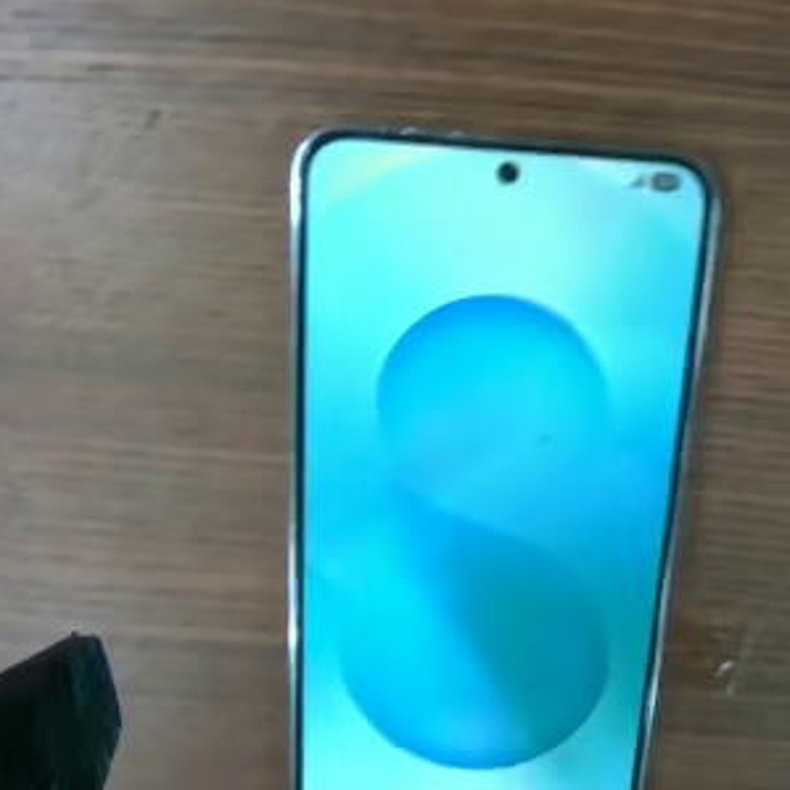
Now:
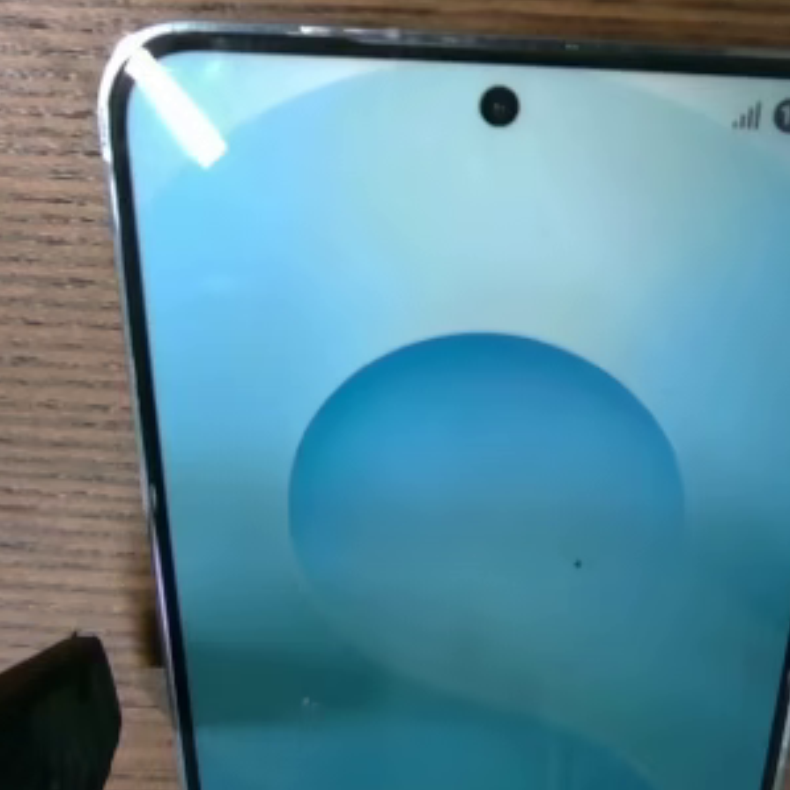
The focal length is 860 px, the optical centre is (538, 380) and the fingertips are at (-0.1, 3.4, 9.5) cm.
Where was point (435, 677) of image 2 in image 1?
[452, 506]
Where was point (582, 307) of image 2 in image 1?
[550, 283]
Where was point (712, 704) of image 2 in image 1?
[619, 533]
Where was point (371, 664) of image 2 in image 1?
[416, 494]
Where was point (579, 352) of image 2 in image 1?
[547, 308]
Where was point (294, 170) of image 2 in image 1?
[396, 205]
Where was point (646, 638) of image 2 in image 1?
[584, 489]
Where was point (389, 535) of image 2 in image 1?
[435, 414]
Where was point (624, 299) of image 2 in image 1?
[573, 279]
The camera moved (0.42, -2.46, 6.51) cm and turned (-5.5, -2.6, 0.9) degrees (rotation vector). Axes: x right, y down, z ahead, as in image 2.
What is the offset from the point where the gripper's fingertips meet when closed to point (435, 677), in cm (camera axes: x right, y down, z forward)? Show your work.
Match in image 1: (452, 506)
Lens distortion: small
With the camera's turn undone = (452, 506) rotated by (5.5, 2.6, -0.9) degrees = (493, 423)
Parallax in y = 423 - 677 = -254 px
Pixels from centre = 423 - 380 = 43 px
Depth = (focal length * move down - pixels from centre * move ahead) / parallax = (860 * (-2.46) - 43 * 6.51) / (-254) = (-2115.6 - 279.93) / (-254) = -2395.53 / (-254) = 9.4 cm
Right of the camera = (x - centre x) * depth / focal length = (435 - 538) * 9.4 / 860 = -1.1 cm
Down from the camera = (y - centre y) * depth / focal length = (677 - 380) * 9.4 / 860 = 3.2 cm
From the fingertips = (right, down, depth) - fingertips = (-1.1, 3.2, 9.4) - (-0.1, 3.4, 9.5) = (-1.0, -0.2, -0.1) cm
If I closed now, would that point be between the fingertips? yes
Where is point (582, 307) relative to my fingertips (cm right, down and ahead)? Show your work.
Match in image 1: (550, 283)
Lens distortion: small
With the camera's turn undone = (550, 283) rotated by (5.5, 2.6, -0.9) degrees = (587, 197)
Parallax in y = 197 - 307 = -110 px
Pixels from centre = 197 - 380 = -183 px
Depth = (focal length * move down - pixels from centre * move ahead) / parallax = (860 * (-2.46) - (-183) * 6.51) / (-110) = (-2115.6 - (-1191.33)) / (-110) = -924.27 / (-110) = 8.4 cm
Right of the camera = (x - centre x) * depth / focal length = (582 - 538) * 8.4 / 860 = 0.4 cm
Down from the camera = (y - centre y) * depth / focal length = (307 - 380) * 8.4 / 860 = -0.7 cm
From the fingertips = (right, down, depth) - fingertips = (0.4, -0.7, 8.4) - (-0.1, 3.4, 9.5) = (0.5, -4.1, -1.1) cm
If I closed now, would that point be between the fingertips? no
